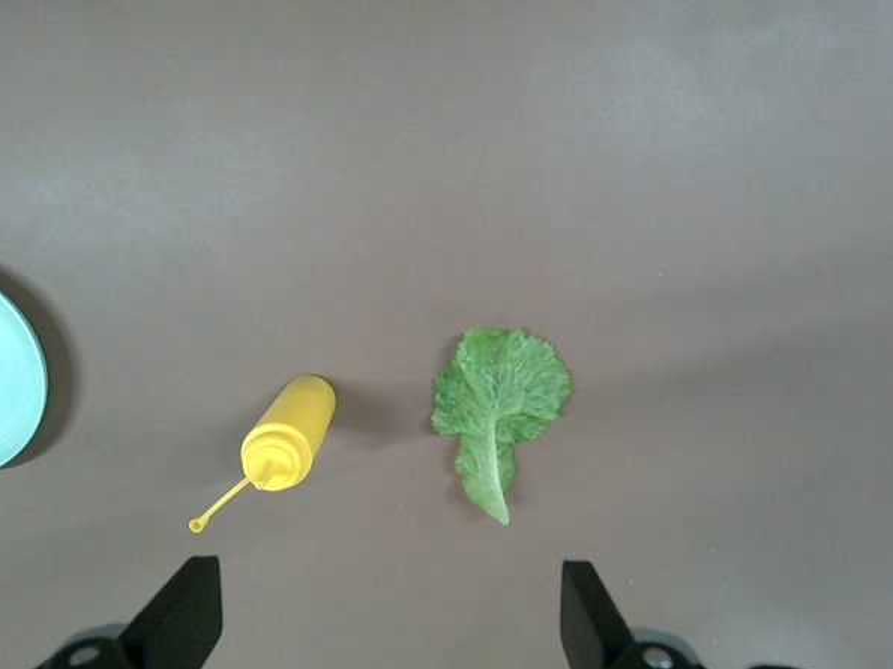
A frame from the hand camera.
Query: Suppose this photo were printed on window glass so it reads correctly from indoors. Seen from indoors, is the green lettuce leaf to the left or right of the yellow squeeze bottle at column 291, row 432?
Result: Right
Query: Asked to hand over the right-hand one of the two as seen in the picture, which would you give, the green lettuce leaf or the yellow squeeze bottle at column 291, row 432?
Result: The green lettuce leaf
